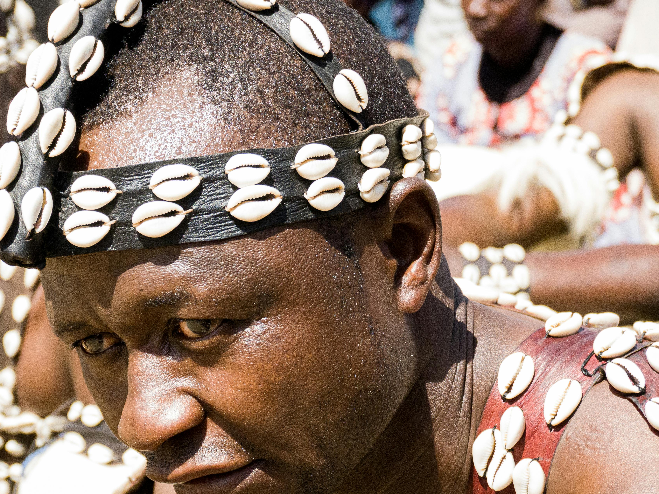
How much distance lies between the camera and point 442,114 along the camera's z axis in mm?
6157

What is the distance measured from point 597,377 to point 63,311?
0.82 m

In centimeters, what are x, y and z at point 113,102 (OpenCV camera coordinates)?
(-31, -21, 147)

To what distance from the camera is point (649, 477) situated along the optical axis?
4.73 ft

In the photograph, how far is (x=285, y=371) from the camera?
146 cm

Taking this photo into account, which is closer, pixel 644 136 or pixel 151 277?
pixel 151 277

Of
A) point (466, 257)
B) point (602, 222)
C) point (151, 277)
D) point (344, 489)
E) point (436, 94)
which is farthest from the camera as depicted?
point (436, 94)

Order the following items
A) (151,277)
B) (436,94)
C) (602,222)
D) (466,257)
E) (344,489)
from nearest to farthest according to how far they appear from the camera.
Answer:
(151,277), (344,489), (466,257), (602,222), (436,94)

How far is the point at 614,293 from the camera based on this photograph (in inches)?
114

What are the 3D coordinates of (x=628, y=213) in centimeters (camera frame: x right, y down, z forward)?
(119, -13, 417)

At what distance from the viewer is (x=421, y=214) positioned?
1641 millimetres

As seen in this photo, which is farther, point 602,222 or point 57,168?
point 602,222

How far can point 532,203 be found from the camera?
326 cm

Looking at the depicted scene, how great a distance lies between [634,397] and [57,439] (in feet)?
5.69

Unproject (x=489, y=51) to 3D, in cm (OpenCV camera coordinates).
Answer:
(94, -115, 613)

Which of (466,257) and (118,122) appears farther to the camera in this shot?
(466,257)

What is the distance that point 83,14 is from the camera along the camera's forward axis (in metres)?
1.53

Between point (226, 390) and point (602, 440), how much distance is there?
0.56 metres

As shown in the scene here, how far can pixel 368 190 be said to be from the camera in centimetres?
153

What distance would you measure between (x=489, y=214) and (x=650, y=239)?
1.04 meters

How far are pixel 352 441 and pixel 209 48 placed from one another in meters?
0.63

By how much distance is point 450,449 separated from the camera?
1.73m

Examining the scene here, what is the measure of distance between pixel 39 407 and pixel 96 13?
1.73 m
